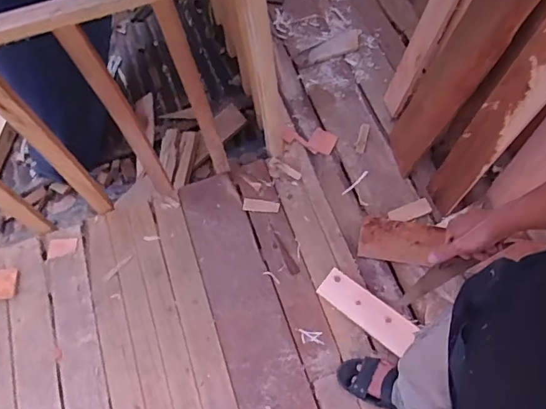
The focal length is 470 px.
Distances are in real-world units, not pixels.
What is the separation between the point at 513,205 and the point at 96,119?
76.03 inches

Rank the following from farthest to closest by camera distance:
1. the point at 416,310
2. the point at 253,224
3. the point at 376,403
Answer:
the point at 253,224
the point at 416,310
the point at 376,403

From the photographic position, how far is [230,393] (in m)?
1.288

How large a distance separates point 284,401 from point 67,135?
1529mm

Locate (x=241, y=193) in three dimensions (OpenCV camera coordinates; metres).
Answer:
(-0.101, -0.038, 1.528)

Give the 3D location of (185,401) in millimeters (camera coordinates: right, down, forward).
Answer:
(-232, 528, 1294)

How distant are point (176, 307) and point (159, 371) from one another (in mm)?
175

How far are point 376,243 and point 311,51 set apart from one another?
0.772m

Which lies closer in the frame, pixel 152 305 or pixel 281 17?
pixel 152 305

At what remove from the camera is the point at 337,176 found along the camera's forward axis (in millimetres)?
1531

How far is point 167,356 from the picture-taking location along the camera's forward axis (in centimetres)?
135.4

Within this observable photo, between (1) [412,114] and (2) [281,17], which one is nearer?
(1) [412,114]

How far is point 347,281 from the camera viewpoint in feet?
4.511

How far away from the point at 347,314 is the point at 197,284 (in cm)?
44.9

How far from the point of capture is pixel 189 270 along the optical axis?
1.437m

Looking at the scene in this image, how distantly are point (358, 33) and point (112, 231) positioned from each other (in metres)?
1.122

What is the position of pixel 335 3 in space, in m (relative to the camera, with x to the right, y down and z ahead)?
(0.251, -0.809, 1.844)

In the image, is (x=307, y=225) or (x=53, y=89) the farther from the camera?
(x=53, y=89)

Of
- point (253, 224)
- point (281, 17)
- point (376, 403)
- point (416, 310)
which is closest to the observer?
point (376, 403)

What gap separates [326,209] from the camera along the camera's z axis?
4.872 feet

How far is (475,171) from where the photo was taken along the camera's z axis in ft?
4.138

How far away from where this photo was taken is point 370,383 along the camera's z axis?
4.059ft

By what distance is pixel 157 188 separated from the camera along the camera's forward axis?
151.0cm
